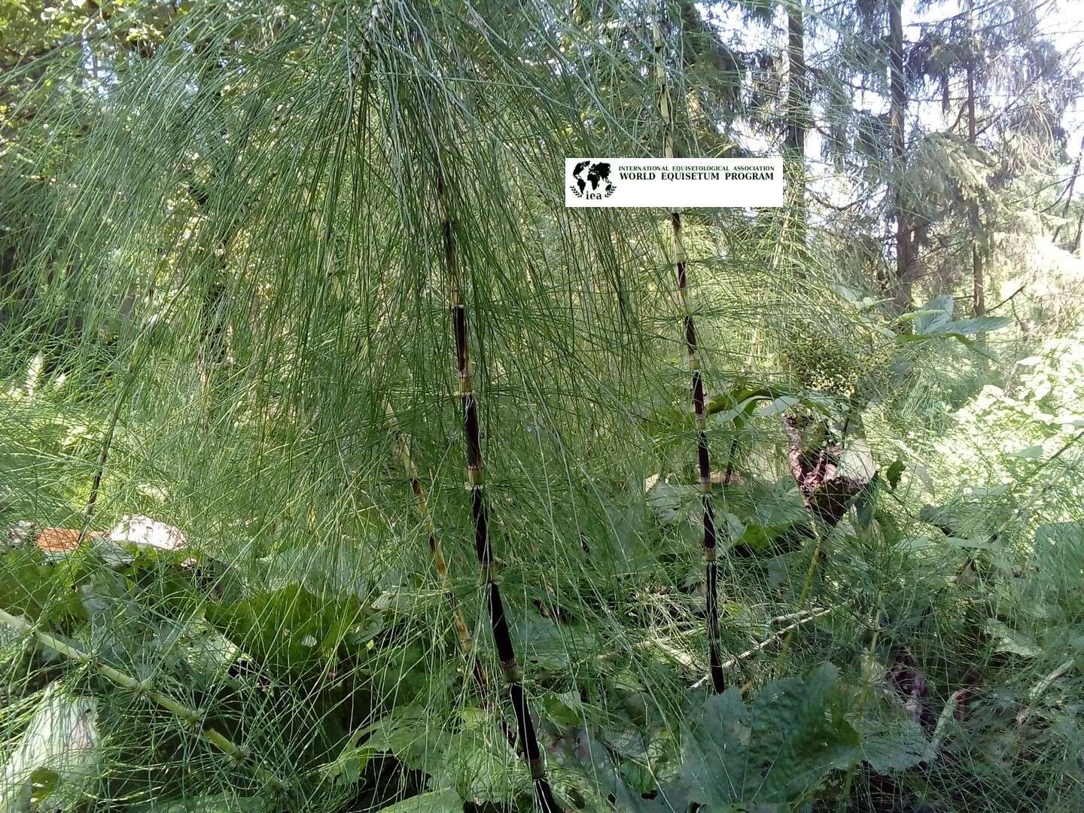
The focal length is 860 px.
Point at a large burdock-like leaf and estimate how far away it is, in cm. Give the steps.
Pixel: (288, 627)
Endpoints: (207, 619), (359, 623)
Apparent size = sqrt((359 - 207)^2 + (623 - 619)^2) = 152 px
Physical size ≈ 17.0 cm
Depth = focal length * physical size / apparent size = 860 * 17.0 / 152 = 96.2 cm
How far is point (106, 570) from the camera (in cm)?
100.2
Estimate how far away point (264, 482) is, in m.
0.908
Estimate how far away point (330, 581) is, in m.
0.960
